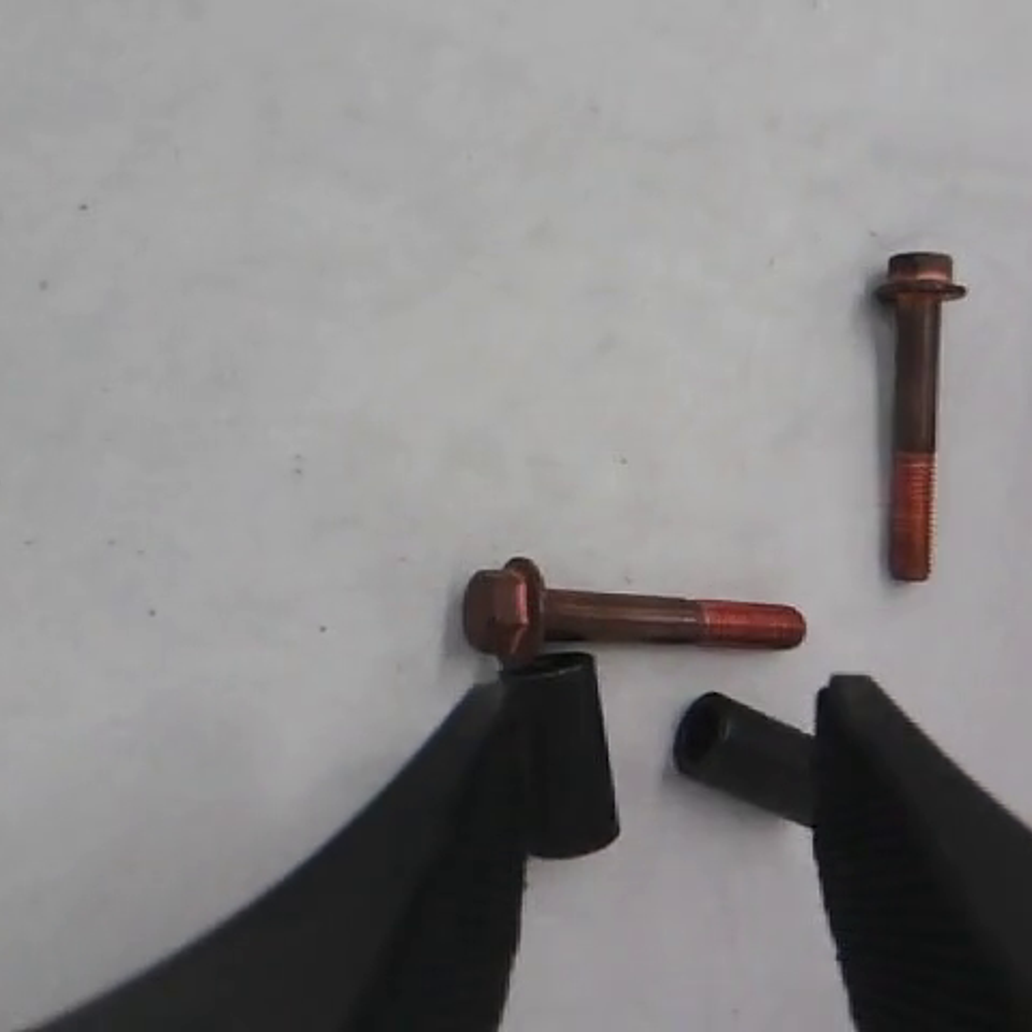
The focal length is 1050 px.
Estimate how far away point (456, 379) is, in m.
0.202
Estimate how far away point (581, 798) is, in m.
0.191
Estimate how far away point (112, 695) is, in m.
0.174
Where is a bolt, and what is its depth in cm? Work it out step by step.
Pixel: (916, 284)
Edge pixels: (890, 533), (925, 253)
Apparent size = sqrt((925 - 890)^2 + (533 - 253)^2) = 282 px
Actual size: about 6.4 cm
Depth = focal length * actual size / apparent size = 1050 * 6.4 / 282 = 23.8 cm
